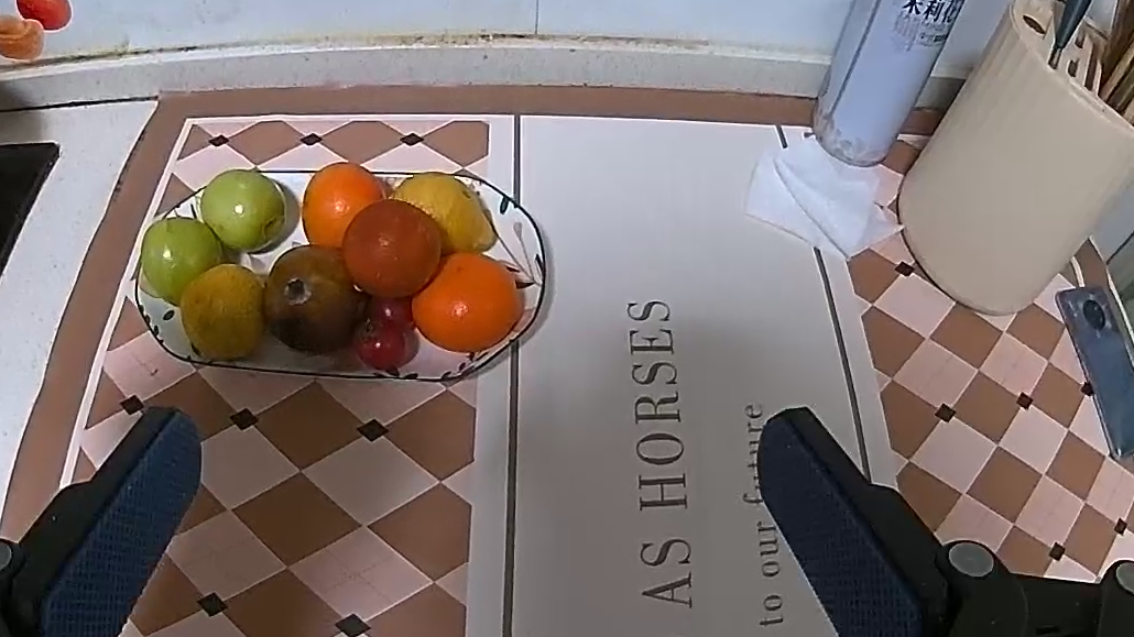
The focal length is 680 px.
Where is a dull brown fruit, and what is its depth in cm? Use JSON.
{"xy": [314, 314], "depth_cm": 37.3}
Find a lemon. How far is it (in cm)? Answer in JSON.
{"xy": [455, 206], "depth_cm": 41.7}
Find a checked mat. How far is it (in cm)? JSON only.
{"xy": [306, 495], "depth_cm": 36.4}
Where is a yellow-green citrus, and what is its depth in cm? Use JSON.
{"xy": [224, 314], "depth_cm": 37.3}
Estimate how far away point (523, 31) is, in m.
0.543
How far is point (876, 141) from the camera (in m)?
0.485
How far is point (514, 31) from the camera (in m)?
0.543
